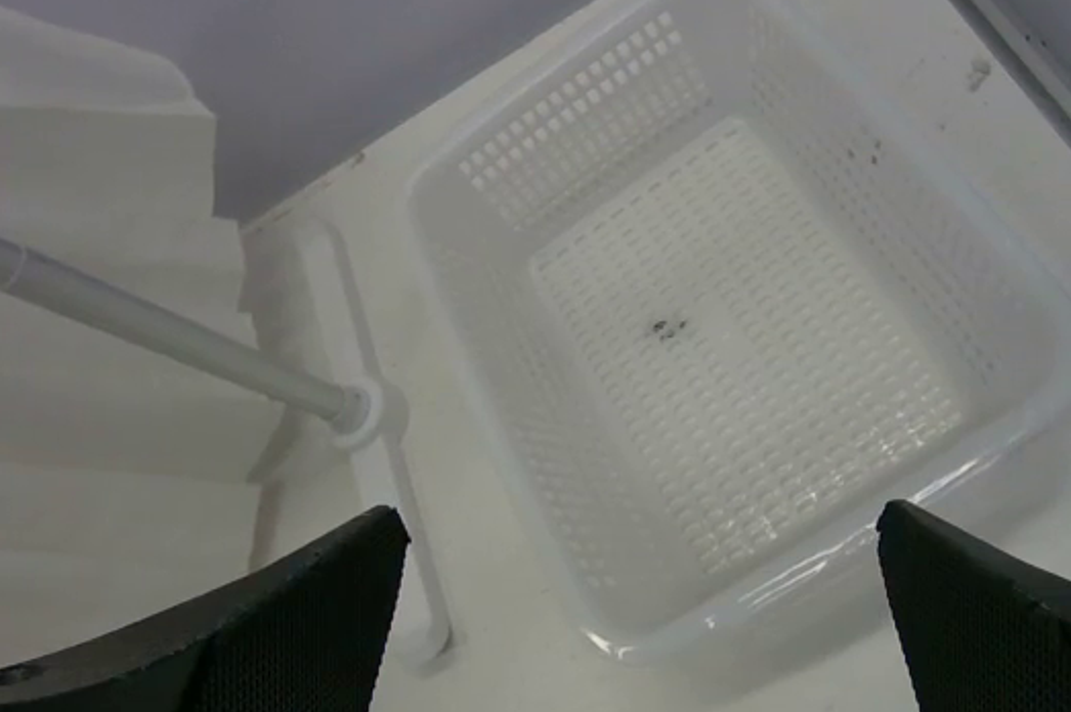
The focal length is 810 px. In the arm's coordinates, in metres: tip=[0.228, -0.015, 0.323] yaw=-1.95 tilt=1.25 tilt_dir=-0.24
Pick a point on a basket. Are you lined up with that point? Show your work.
Basket: pixel (740, 322)
Going straight down, the gripper lands at: (868, 627)
Gap right in the picture ≈ -0.061 m
Gap up in the picture ≈ 0.186 m
Picture right, in the arm's axes = (cos(yaw), sin(yaw)) = (cos(-1.95), sin(-1.95)) = (-0.370, -0.929)
Picture up, in the arm's axes = (-sin(yaw), cos(yaw)) = (0.929, -0.370)
Move = gap right × picture right + gap up × picture up = -0.061 × (-0.370, -0.929) + 0.186 × (0.929, -0.370) = (0.195, -0.012) m
Goal = tip + move = (0.228, -0.015) + (0.195, -0.012) = (0.423, -0.027) m
Length of the move = √(0.195² + (-0.012)²) = 0.195 m
Lined up (within 0.02 m)? 0.195 ≥ 0.02, so no
